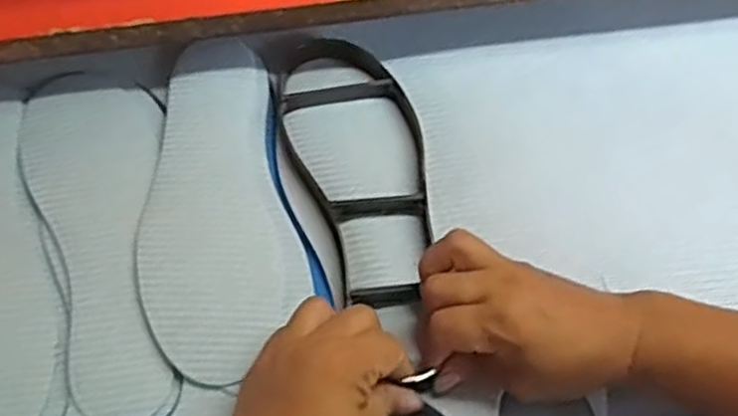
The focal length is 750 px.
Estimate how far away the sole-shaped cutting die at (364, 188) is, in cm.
51.1
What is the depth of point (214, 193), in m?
0.511
